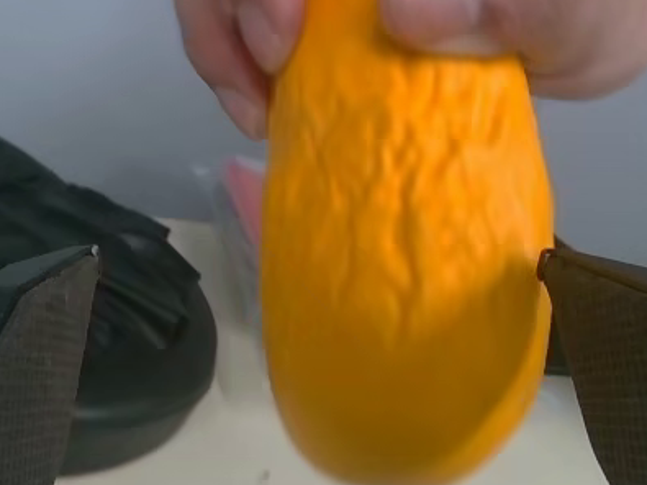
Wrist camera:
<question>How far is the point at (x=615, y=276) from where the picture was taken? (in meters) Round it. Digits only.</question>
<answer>0.09</answer>
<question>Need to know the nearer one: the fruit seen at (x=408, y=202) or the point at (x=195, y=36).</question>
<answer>fruit seen at (x=408, y=202)</answer>
